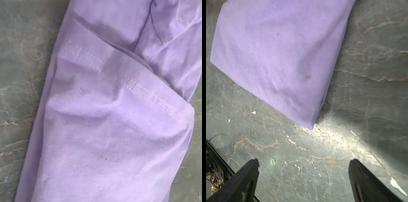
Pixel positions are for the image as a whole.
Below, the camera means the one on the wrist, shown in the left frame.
Which object, the spot at pixel x=154, y=24 or the lavender t-shirt near x=118, y=125, has more distance to the camera?
Answer: The spot at pixel x=154, y=24, by depth.
I wonder if the spot at pixel x=106, y=183 is further away from the camera than the spot at pixel x=191, y=3.
Answer: no
What's the distance from my viewpoint to the spot at pixel x=150, y=47? Use centimeters.
Answer: Estimated at 22.8 cm.
